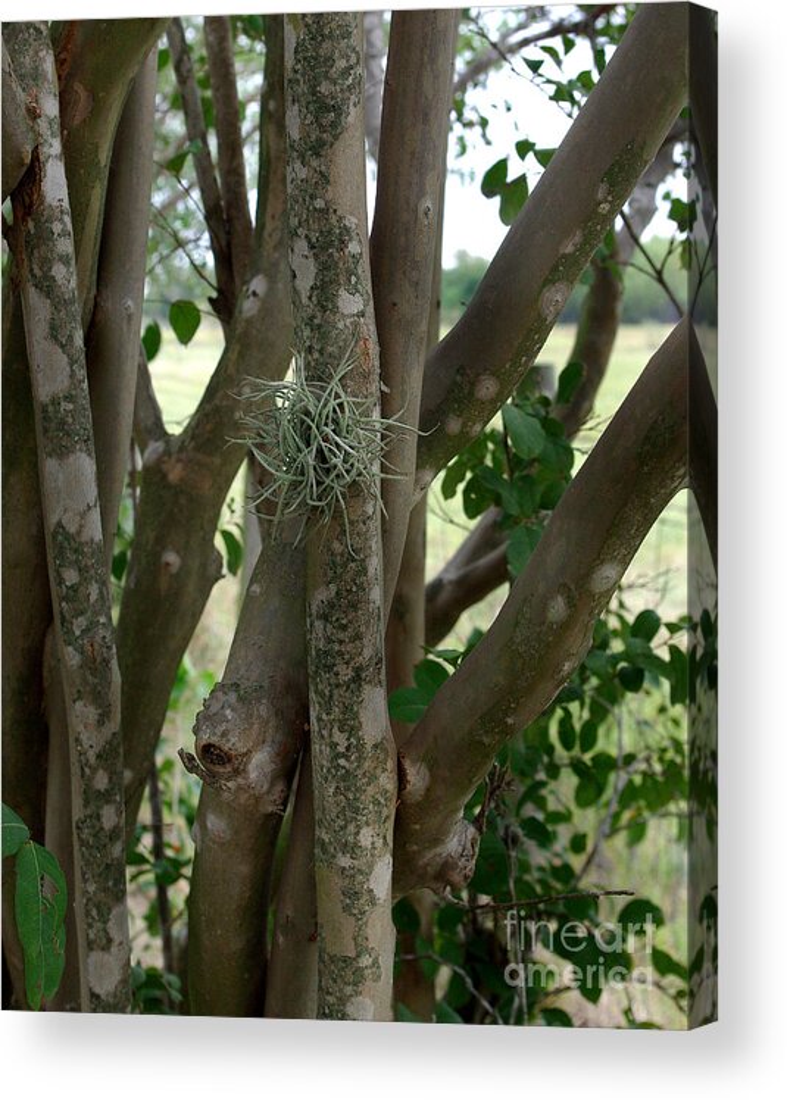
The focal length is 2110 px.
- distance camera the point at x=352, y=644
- 1.54 meters.
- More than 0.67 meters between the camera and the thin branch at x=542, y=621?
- Yes.
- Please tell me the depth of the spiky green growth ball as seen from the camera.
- 1.50 meters.
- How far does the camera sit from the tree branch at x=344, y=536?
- 1.52 meters.
